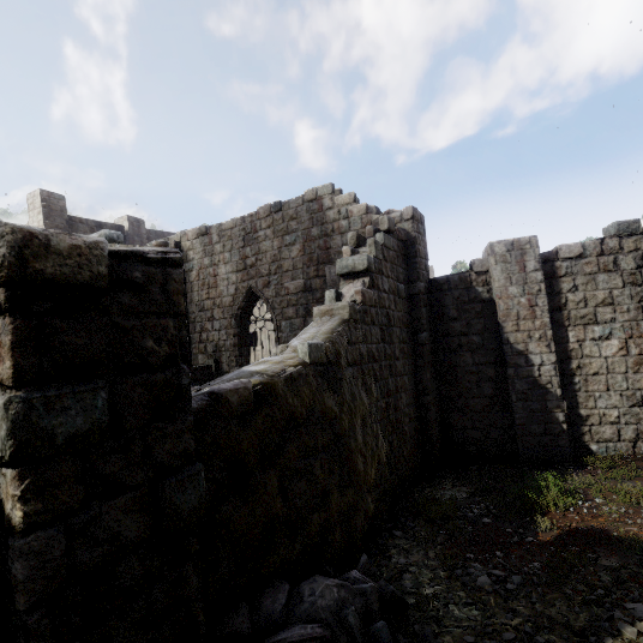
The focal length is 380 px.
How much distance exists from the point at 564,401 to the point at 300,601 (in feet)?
30.9

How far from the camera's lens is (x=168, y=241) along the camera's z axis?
15.9 metres

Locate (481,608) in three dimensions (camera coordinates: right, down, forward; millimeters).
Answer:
(2086, 3723, 4735)

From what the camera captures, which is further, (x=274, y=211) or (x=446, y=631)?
(x=274, y=211)

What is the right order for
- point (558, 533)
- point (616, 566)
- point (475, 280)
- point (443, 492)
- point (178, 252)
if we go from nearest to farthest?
point (178, 252), point (616, 566), point (558, 533), point (443, 492), point (475, 280)

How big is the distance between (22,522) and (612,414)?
12.9 meters

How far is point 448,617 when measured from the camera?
4.65m

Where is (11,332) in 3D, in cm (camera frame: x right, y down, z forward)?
(-186, 7, 238)

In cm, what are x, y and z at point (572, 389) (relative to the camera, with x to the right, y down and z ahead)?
(723, 194, 1064)

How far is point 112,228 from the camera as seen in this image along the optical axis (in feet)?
82.7

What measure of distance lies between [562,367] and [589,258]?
3.19m

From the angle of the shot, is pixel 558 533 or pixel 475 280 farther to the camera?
pixel 475 280

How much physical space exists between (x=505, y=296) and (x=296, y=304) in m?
6.56

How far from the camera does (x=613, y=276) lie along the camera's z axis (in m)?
10.5

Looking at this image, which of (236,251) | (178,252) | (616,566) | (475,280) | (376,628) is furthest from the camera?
(236,251)

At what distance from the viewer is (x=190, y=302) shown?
52.1ft

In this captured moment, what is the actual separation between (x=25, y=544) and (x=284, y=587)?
2.99 m

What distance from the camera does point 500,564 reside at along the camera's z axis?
18.6ft

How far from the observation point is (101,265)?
2856 mm

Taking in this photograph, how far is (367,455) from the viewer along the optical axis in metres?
7.24

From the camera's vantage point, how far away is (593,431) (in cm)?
1044

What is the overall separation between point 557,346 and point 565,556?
6.79 metres

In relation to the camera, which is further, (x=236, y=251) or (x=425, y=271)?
(x=236, y=251)
